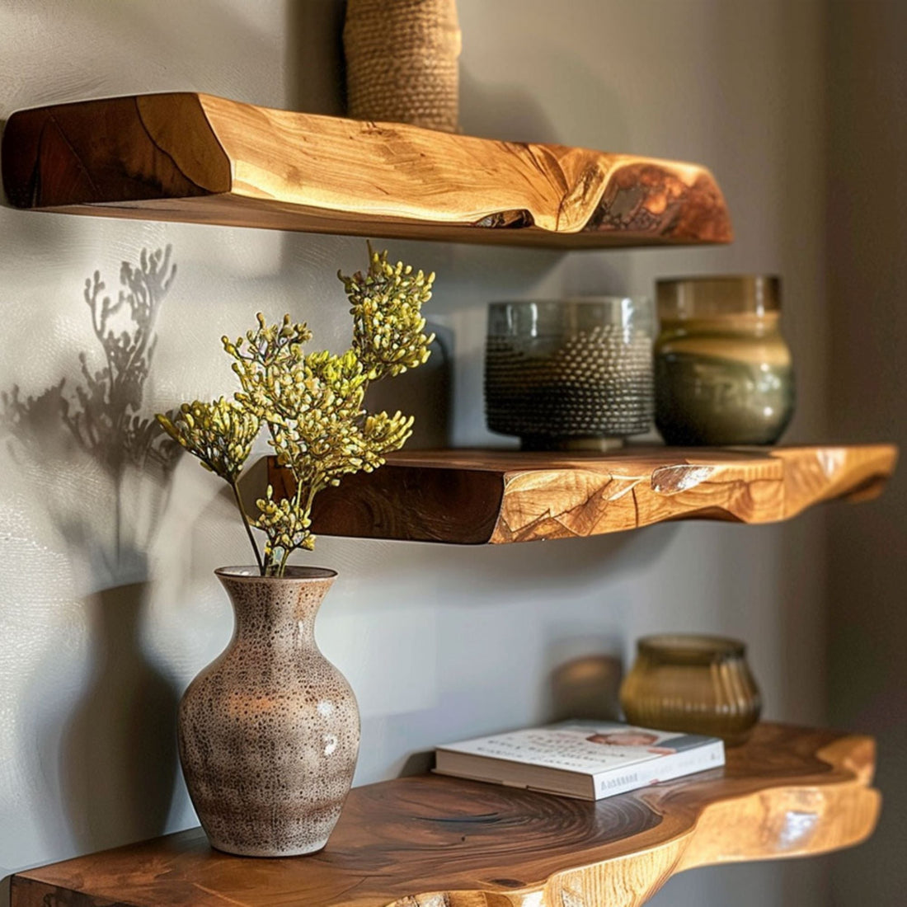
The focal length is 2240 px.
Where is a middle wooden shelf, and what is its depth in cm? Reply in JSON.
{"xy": [586, 490], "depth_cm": 181.1}
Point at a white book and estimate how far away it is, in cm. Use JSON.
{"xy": [581, 759], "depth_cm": 198.2}
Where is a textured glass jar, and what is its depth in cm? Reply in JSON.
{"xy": [722, 362], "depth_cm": 213.2}
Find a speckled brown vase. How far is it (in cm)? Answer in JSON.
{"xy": [271, 722], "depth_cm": 169.8}
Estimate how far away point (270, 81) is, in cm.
186.4
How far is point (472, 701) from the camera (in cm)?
209.4
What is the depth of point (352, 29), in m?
1.877
